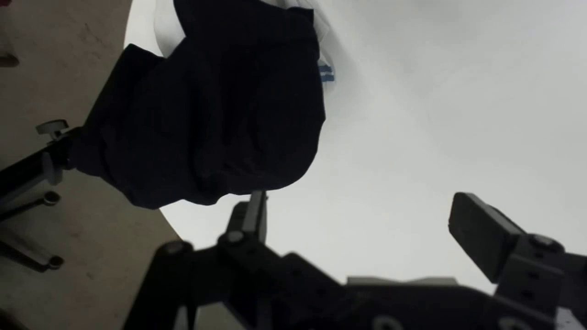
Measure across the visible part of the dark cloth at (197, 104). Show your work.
Physical size ≈ 23.0 cm
Opposite edges: (94, 104), (323, 104)
Apparent size = 323 − 94 = 229 px
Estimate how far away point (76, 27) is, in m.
1.28
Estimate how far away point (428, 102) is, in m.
0.53
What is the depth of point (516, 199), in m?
0.59
